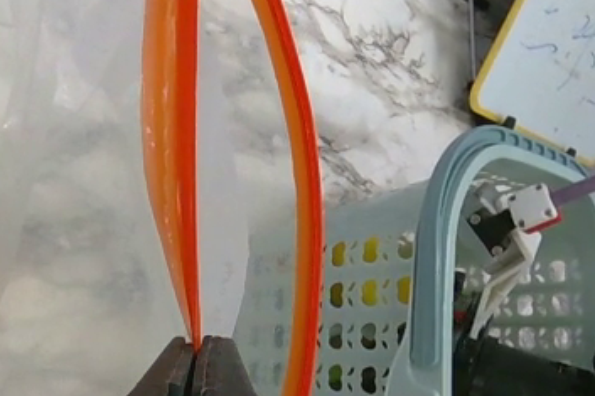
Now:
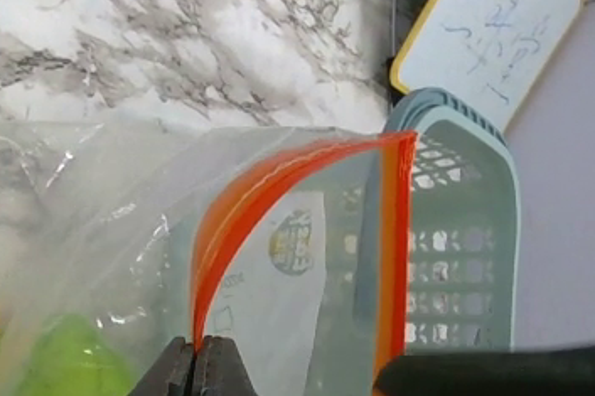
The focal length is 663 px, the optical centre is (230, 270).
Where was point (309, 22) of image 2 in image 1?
[378, 58]
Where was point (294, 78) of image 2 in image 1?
[365, 116]
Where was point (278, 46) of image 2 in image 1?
[347, 86]
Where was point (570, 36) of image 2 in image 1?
out of view
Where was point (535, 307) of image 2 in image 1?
out of view
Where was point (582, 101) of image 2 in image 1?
out of view
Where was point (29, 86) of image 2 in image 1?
[96, 157]
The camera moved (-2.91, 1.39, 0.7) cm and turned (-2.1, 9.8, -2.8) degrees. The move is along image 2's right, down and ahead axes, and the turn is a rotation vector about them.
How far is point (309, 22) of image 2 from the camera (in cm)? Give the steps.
Match in image 1: (378, 58)
Lens distortion: small
With the camera's turn undone = (378, 58) rotated by (2.1, -9.8, 2.8) degrees = (274, 41)
Shift in x = 274 − 309 = -35 px
Pixels from centre = 274 − 230 = 44 px
Depth = (focal length × move right − pixels from centre × move ahead) / shift = (663 × (-2.91) − 44 × 0.7) / (-35) = (-1929.33 − 30.8) / (-35) = -1960.13 / (-35) = 56.0 cm
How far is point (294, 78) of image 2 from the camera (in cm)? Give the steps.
Match in image 1: (365, 116)
Lens distortion: small
With the camera's turn undone = (365, 116) rotated by (2.1, -9.8, 2.8) degrees = (258, 98)
Shift in x = 258 − 294 = -36 px
Pixels from centre = 258 − 230 = 28 px
Depth = (focal length × move right − pixels from centre × move ahead) / shift = (663 × (-2.91) − 28 × 0.7) / (-36) = (-1929.33 − 19.6) / (-36) = -1948.93 / (-36) = 54.1 cm
